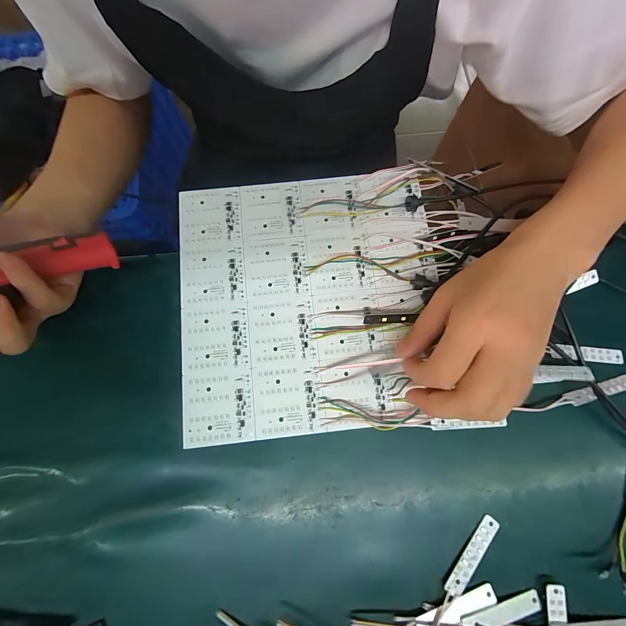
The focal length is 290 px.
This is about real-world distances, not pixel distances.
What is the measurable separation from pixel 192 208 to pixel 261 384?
0.578 feet

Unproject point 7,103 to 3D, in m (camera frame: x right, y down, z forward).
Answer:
(-0.630, -0.432, 0.599)

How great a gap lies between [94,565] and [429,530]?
250 millimetres

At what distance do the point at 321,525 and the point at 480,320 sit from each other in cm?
18.7

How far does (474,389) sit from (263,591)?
0.679 feet

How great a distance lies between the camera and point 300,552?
0.215m

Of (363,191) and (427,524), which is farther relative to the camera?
(363,191)

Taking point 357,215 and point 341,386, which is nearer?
point 341,386

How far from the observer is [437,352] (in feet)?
0.602

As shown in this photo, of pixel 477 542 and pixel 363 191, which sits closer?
pixel 477 542

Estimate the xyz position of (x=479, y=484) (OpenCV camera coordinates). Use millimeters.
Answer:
(129, 133, 225)

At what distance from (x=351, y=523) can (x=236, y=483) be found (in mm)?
93

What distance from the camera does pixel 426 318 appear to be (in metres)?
0.214

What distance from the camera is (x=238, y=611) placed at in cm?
20.6

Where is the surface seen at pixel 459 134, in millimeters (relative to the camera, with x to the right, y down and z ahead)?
(338, -411, 670)

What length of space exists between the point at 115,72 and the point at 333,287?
299 mm

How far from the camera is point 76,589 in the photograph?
209 millimetres

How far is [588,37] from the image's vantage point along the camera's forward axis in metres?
0.175

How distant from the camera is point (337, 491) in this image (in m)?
0.224

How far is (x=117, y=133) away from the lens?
13.00 inches

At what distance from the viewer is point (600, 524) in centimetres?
21.8
